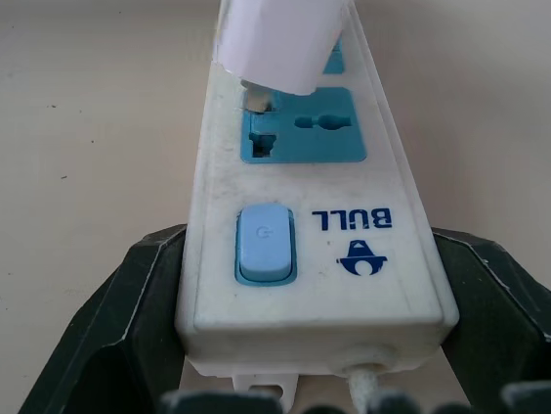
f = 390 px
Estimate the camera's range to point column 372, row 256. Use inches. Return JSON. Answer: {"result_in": 3.2}
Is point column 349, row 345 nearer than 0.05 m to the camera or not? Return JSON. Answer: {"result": false}
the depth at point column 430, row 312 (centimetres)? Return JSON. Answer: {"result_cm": 7.3}
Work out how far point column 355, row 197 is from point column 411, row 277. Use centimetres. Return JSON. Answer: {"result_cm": 2.2}
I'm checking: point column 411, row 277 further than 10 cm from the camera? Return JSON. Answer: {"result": false}
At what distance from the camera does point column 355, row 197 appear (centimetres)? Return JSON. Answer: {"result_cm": 9.0}
